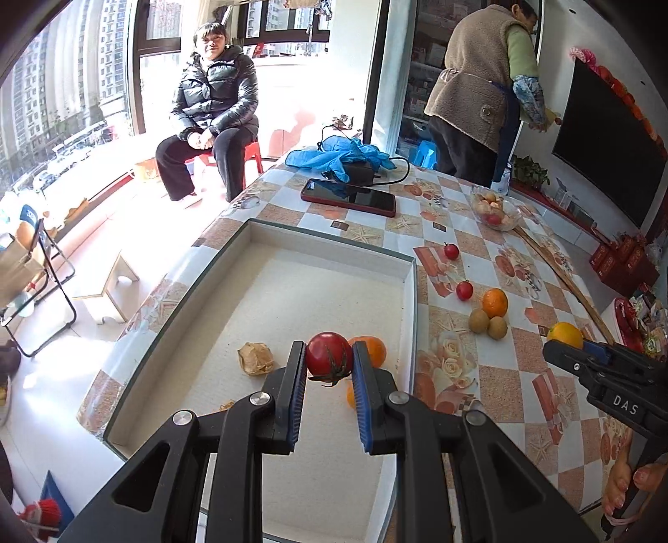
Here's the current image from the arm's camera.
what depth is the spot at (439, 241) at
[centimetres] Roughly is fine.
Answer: 37
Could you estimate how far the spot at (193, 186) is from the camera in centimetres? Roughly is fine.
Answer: 129
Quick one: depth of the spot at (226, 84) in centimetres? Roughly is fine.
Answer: 90
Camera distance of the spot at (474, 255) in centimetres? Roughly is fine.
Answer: 36
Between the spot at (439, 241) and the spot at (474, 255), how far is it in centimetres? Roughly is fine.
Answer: 6
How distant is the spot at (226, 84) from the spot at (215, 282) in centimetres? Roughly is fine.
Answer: 124
